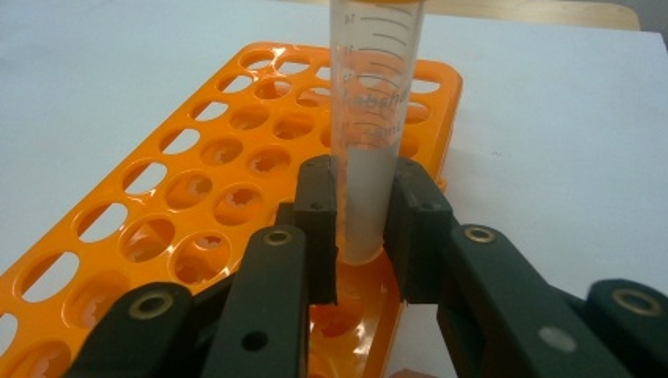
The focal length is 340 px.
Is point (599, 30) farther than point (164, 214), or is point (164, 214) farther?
point (599, 30)

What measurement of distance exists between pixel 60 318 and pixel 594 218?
21.4cm

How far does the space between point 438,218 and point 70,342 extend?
10.5 cm

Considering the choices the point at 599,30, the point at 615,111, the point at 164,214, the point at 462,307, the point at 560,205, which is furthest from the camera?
the point at 599,30

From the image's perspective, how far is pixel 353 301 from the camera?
0.277ft

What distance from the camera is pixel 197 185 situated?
13.3 centimetres

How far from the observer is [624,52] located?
0.241 meters

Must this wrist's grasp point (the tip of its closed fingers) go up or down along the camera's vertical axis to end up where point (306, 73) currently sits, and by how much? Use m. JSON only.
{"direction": "up", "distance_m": 0.066}

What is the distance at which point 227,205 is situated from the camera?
0.404ft

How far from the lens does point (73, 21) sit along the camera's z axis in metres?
0.375

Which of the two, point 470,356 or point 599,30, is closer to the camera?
point 470,356

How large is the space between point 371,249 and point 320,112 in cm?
7.9

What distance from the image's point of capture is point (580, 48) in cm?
25.0

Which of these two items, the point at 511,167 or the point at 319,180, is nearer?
the point at 319,180

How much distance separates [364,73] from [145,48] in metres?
0.334

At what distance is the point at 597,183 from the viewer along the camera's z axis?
17.3 cm

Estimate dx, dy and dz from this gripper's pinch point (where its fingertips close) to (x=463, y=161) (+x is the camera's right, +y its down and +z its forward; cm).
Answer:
(6.4, -2.2, 7.8)

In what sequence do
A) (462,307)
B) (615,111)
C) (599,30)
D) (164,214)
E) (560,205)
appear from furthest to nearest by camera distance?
(599,30), (615,111), (560,205), (164,214), (462,307)

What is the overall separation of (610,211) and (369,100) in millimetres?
161

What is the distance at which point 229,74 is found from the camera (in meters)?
0.181

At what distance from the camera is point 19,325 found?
100mm

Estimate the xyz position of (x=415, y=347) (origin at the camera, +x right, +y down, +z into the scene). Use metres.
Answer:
(0.032, 0.062, 0.133)

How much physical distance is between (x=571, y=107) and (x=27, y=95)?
407mm

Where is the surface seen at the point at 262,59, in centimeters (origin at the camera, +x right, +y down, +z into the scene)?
(-4.0, -7.3, 19.2)

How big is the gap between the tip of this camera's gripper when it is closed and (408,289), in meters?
0.037

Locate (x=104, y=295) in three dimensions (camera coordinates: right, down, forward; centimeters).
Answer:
(-7.2, 3.4, 10.7)

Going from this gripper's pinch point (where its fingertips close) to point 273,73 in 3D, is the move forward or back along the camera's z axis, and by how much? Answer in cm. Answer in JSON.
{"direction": "forward", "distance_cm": 6.5}
